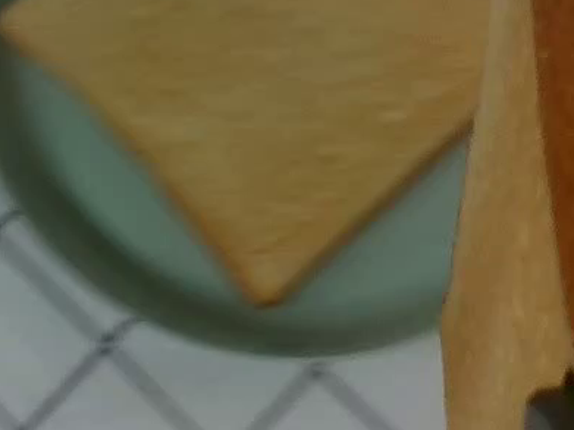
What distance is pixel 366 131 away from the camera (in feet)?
1.212

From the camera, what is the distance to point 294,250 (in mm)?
367

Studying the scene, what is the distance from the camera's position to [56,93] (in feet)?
1.344

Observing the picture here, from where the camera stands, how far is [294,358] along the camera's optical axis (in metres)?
0.389

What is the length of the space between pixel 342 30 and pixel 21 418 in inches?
6.00

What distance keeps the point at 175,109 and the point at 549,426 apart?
0.280m

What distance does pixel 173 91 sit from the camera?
376mm

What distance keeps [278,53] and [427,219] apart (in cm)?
6.6

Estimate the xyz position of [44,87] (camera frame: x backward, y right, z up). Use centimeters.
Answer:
(-40.9, -7.5, 4.0)

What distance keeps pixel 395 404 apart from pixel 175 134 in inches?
3.97

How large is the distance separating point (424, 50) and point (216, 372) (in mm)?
113

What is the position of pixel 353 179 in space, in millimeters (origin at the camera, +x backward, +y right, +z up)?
(-368, 18, 10)

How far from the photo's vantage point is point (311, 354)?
15.32 inches

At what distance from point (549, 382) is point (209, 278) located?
281 mm

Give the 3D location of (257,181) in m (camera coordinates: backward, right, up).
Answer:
(-0.370, -0.008, 0.009)

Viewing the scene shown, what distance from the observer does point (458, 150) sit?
0.391m

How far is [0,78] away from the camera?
40.3cm

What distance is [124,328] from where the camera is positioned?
40.4cm
